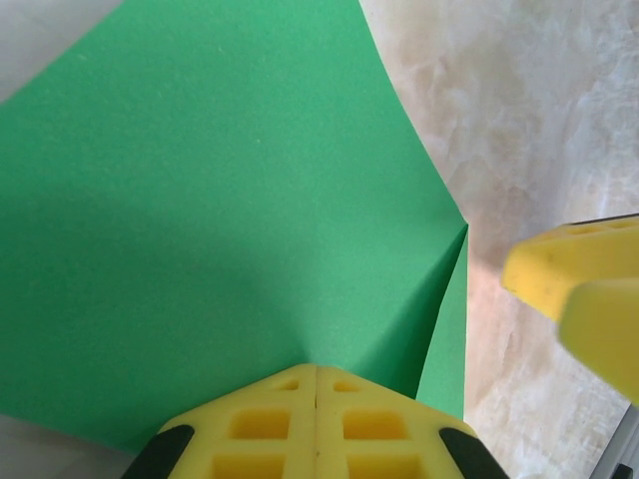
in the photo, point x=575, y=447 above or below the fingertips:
Below.
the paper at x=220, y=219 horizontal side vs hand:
Left.
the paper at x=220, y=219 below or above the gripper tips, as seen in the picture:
Above.
